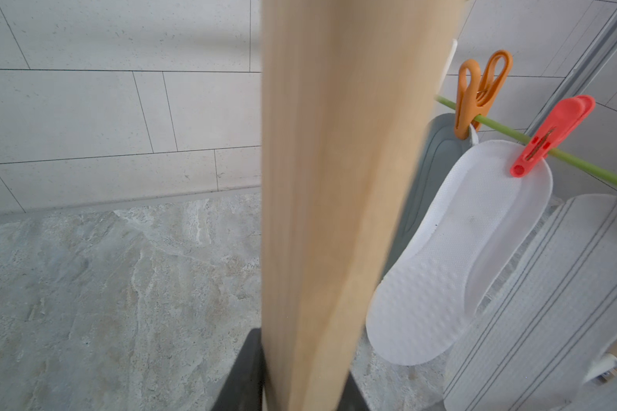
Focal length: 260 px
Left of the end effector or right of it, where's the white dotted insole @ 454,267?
right
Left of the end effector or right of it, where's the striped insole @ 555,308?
right
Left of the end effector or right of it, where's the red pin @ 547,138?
right
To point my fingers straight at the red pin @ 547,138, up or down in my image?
up
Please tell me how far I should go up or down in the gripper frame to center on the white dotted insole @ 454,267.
7.4 cm down
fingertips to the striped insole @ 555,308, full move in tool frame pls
17.3 cm right, 5.4 cm down, 5.7 cm forward
